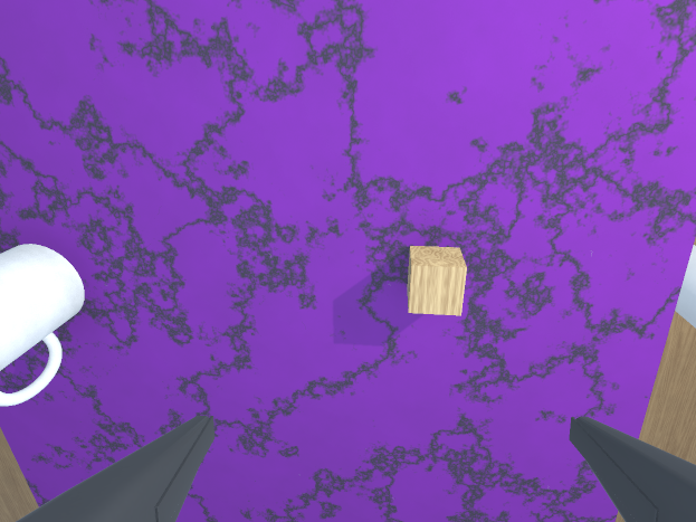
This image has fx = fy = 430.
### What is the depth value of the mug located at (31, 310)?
34 cm

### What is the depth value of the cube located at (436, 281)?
32 cm

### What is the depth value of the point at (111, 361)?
43 cm

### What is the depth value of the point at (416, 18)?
29 cm

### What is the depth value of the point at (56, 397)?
46 cm

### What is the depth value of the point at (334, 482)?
47 cm

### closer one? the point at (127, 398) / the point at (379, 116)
the point at (379, 116)

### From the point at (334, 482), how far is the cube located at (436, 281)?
28 cm

